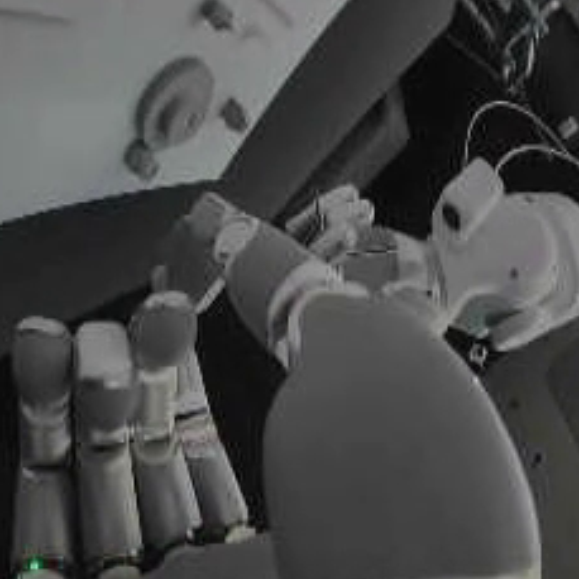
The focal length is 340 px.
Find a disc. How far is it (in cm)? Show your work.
Location: (178, 112)
Edges: (141, 139), (209, 71)
Span in pixels = √((209 - 141)² + (139 - 71)²) = 96 px
True span ≈ 5.8 cm
Distance = focal length · true span / span in pixels = 340 · 5.8 / 96 = 20.5 cm
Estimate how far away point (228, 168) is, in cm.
39.8
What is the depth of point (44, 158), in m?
0.16
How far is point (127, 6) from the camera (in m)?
0.13
